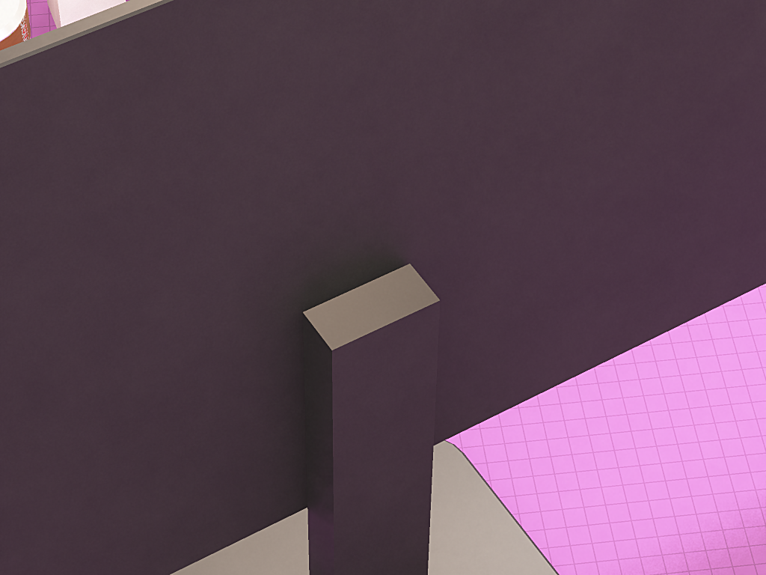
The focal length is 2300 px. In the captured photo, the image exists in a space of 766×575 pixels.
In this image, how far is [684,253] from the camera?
3.764ft

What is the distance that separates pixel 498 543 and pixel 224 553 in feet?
0.489

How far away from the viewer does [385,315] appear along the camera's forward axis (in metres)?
1.002

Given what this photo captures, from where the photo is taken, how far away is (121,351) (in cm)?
95.5

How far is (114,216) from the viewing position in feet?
2.936

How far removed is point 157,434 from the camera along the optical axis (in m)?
1.008

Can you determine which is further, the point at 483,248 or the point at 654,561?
the point at 654,561

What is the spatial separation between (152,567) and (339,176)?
0.234m

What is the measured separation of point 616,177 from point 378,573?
0.235 metres

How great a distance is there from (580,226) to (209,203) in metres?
0.226

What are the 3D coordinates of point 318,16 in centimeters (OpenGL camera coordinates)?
(-2.5, 10.4, -88.1)

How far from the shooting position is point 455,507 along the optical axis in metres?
1.265

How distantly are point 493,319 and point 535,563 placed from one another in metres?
0.203

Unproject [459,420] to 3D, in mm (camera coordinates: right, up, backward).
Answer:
(38, -66, -1138)

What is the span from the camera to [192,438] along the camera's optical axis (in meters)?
1.024

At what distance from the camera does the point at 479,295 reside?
107.2 centimetres

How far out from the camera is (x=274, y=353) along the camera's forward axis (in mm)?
1015

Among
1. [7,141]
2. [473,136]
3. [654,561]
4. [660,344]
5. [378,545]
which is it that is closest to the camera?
[7,141]

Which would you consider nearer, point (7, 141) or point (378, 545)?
point (7, 141)

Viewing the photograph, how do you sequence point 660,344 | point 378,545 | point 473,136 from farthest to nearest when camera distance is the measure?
1. point 660,344
2. point 378,545
3. point 473,136

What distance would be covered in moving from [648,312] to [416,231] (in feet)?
0.660

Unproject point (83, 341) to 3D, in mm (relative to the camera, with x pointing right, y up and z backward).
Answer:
(-122, -22, -937)
